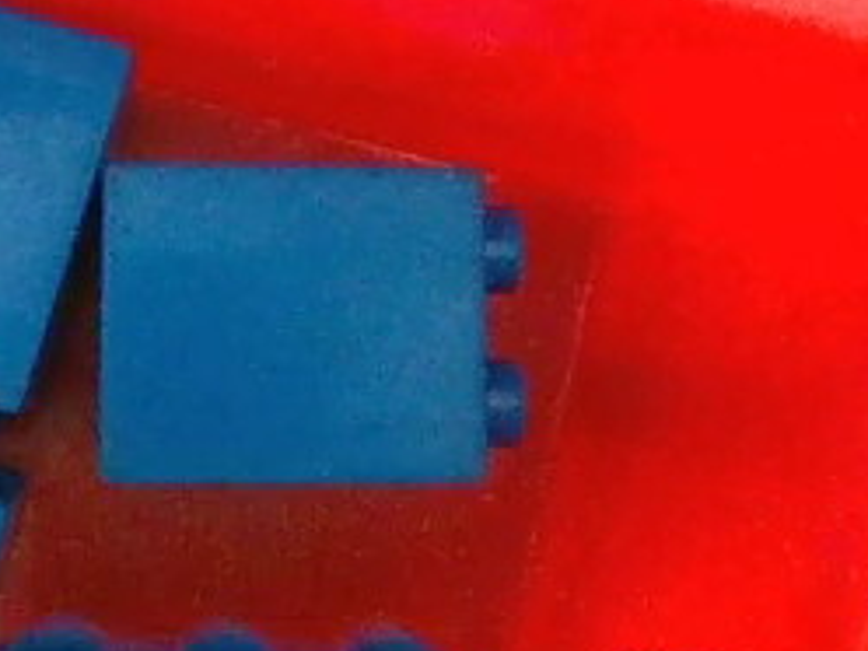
Question: From the camera's view, does the blue lego at x=295, y=309 sit to the right or to the left of the red tray at x=785, y=127?
Answer: left

Question: Which direction on screen, down or up, brings the blue lego at x=295, y=309 to the red tray at x=785, y=127?
Answer: up

Question: Compared with 0.09 meters, is the blue lego at x=295, y=309 wider? Write 1 for yes and 0 for no.
Answer: 0

